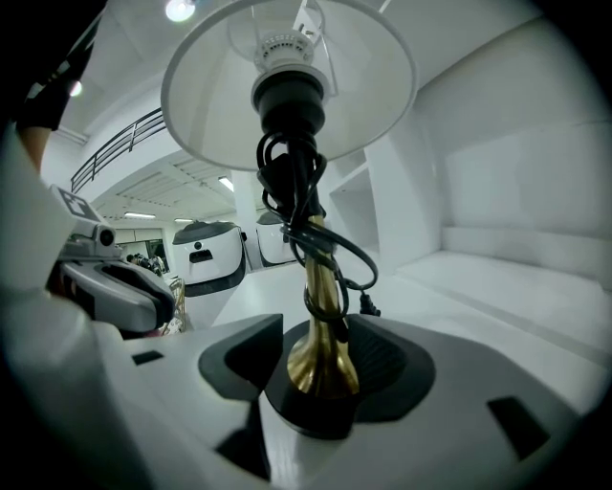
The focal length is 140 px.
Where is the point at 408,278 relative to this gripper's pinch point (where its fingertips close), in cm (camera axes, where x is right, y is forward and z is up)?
(21.0, 15.0, -1.7)

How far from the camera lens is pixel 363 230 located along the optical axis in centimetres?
56.7

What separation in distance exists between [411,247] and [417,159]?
0.742 ft

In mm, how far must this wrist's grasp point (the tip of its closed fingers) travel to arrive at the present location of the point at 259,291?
270

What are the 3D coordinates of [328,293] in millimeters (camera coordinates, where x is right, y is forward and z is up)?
(15, 103, -36)

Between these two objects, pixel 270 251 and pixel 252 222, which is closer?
pixel 270 251

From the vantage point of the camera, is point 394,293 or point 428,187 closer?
point 394,293

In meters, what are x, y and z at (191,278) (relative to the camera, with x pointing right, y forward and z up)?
(-0.819, 0.840, -0.240)

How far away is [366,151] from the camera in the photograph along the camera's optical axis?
0.859 feet

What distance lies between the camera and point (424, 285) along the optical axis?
218 mm

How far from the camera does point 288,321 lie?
8.36 inches

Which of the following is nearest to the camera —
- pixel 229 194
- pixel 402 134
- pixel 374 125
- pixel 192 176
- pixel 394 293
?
pixel 374 125

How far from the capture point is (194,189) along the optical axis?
3256mm

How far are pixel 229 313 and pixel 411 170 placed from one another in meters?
0.518

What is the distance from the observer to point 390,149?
10.48 inches

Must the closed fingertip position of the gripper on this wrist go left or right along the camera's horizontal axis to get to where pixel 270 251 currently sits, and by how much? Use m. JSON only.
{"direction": "left", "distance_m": 0.284}

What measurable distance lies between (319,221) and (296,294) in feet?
0.793

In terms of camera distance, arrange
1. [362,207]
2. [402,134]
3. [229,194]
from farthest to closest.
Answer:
[229,194] > [362,207] > [402,134]

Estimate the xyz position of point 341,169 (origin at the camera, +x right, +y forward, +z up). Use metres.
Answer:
(0.130, 0.523, 0.293)

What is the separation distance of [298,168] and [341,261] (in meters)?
0.403

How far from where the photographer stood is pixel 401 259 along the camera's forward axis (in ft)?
0.978

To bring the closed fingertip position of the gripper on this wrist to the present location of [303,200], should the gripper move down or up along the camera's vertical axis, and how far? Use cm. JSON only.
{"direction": "up", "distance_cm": 7.9}

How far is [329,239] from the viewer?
8.9cm

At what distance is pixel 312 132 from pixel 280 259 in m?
1.010

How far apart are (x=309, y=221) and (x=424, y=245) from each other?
0.371 m

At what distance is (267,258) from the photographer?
1085mm

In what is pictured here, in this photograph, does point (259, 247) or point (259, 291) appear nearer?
point (259, 291)
